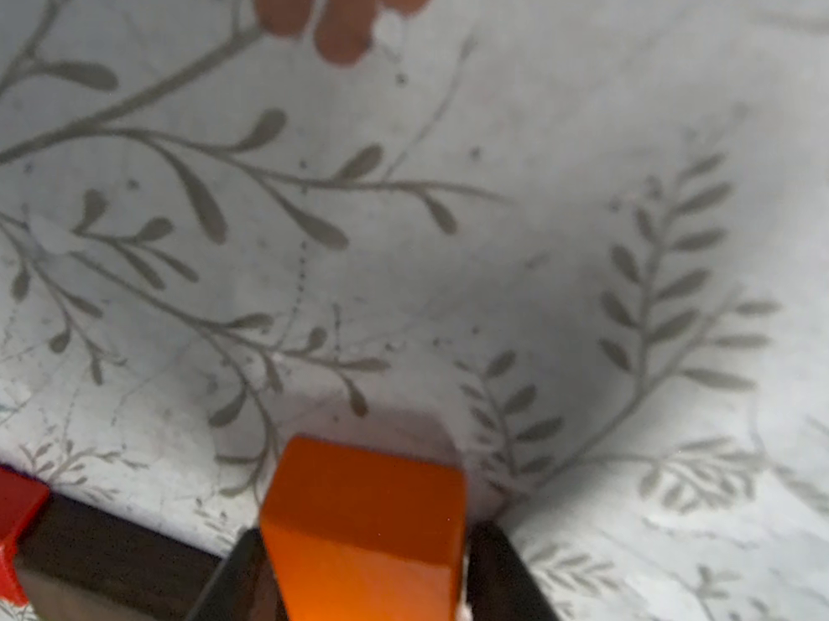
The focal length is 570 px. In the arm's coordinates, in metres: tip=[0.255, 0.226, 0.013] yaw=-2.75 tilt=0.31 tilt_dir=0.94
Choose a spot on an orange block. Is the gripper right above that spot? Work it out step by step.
Orange block: pixel (370, 606)
Spot straight below the gripper: (387, 551)
Offset right in the image ≈ 0.000 m
Offset up in the image ≈ 0.000 m
Image right, in the arm's axes = (cos(yaw), sin(yaw)) = (cos(-2.75), sin(-2.75)) = (-0.924, -0.382)
Image up, in the arm's axes = (-sin(yaw), cos(yaw)) = (0.382, -0.924)
Move = offset right × image right + offset up × image up = 0.000 × (-0.924, -0.382) + 0.000 × (0.382, -0.924) = (0.000, 0.000) m
Goal = tip + move = (0.255, 0.226) + (0.000, 0.000) = (0.255, 0.226) m
Distance to move = √(0.000² + 0.000²) = 0.000 m
Lined up (within 0.02 m)? 0.000 < 0.02, so yes
